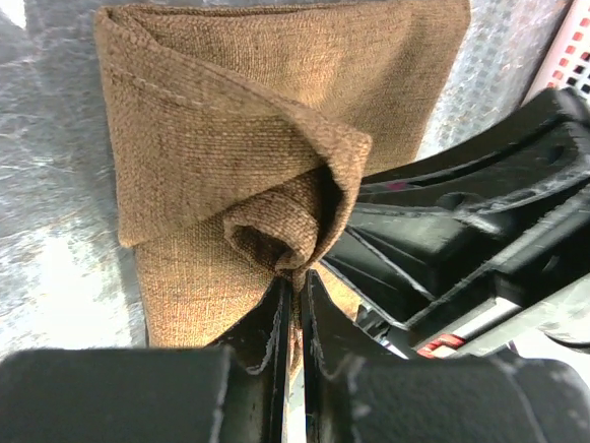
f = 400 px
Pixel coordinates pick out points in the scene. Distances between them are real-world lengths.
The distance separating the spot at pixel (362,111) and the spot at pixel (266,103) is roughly 8.8 cm.
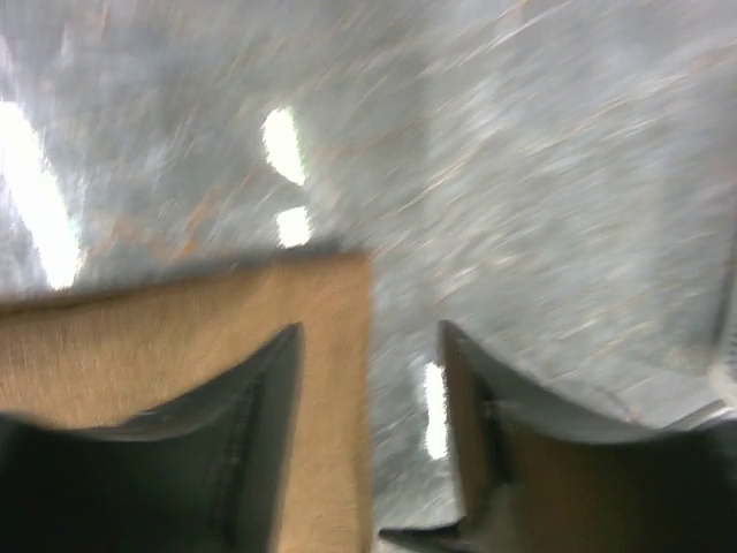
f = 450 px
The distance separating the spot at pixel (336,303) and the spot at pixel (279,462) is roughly 11.0 cm.
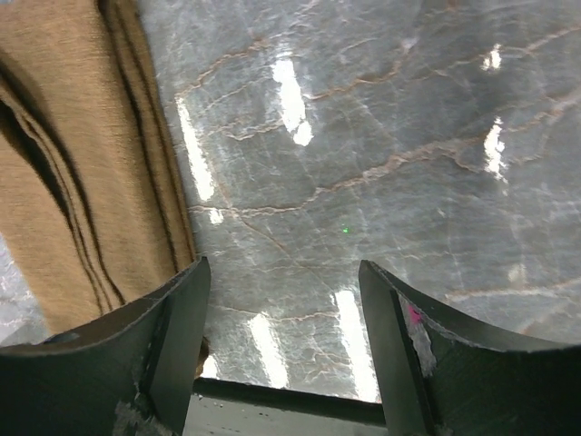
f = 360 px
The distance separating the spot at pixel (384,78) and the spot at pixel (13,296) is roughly 37.3 cm.
